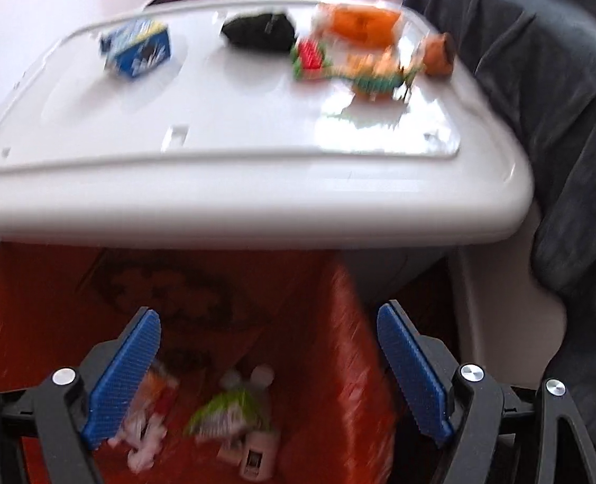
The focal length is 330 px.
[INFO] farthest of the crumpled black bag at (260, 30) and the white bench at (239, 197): The crumpled black bag.
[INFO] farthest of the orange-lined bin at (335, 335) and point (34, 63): Point (34, 63).
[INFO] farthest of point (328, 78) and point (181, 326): Point (181, 326).
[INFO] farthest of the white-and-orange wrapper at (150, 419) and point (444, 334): Point (444, 334).
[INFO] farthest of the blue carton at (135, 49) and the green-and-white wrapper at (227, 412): The green-and-white wrapper.
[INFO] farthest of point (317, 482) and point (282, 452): Point (282, 452).
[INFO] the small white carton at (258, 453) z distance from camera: 14.7 inches.
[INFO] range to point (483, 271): 15.4 inches.
